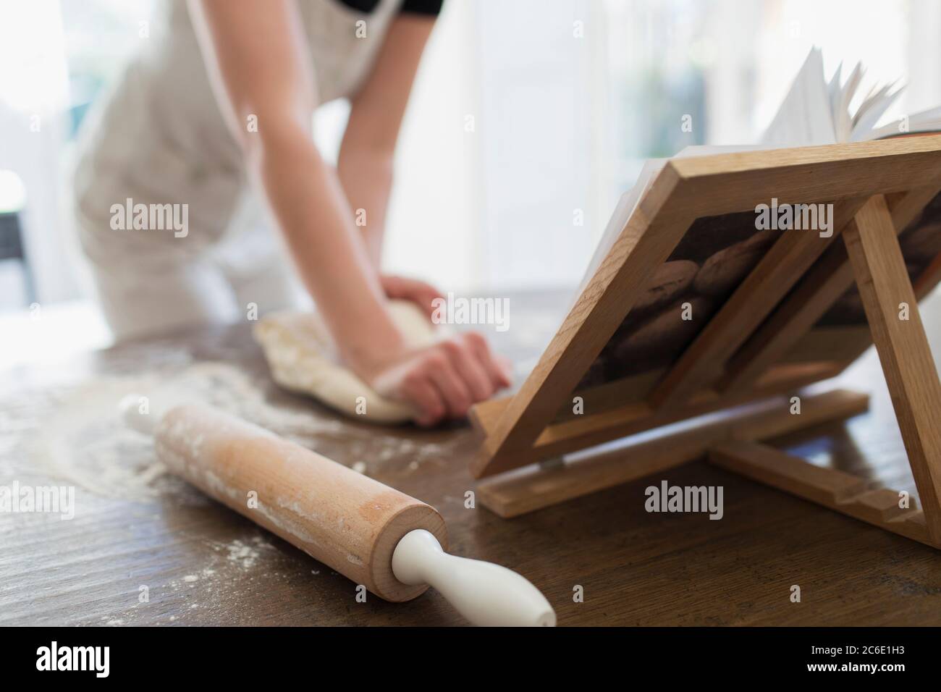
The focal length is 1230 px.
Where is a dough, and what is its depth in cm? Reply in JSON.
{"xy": [322, 366], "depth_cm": 119.9}
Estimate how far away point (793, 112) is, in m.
0.86
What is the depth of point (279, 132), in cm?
114.0
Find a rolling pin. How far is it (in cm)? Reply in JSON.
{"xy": [336, 512], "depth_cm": 82.0}
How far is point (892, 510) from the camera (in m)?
0.88
